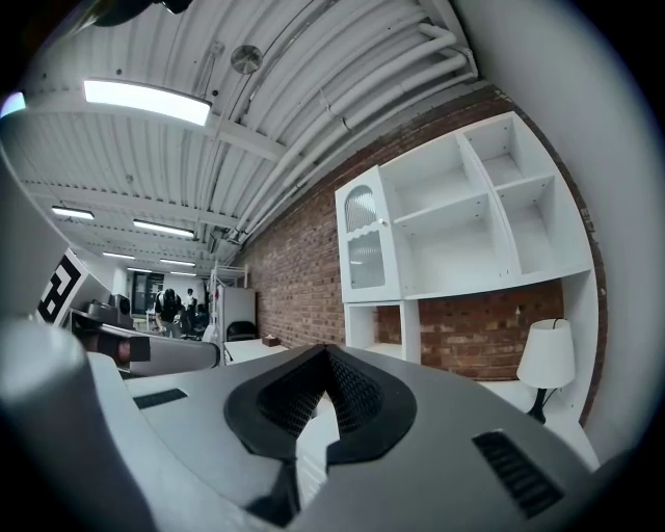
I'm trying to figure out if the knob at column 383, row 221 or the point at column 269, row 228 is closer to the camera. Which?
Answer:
the knob at column 383, row 221
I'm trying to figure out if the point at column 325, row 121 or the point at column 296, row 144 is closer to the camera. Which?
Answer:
the point at column 325, row 121
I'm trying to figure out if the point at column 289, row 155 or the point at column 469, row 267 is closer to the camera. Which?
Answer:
the point at column 469, row 267
